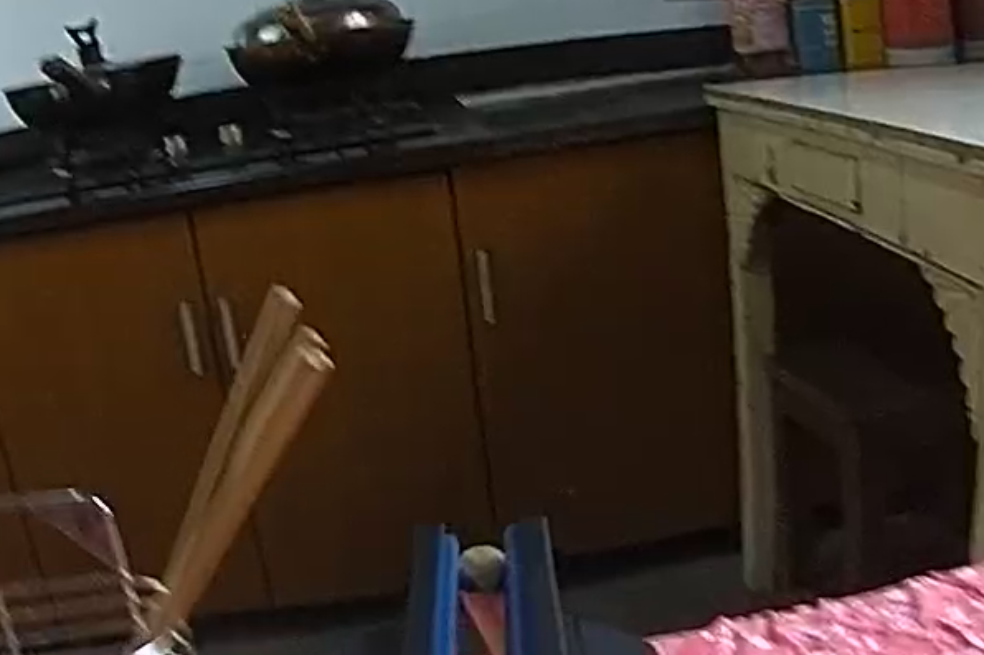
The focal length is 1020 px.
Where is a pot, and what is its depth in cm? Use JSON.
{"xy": [314, 37], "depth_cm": 152.1}
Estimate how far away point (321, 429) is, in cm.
148.5
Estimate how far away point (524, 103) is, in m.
1.718
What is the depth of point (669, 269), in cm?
148.7
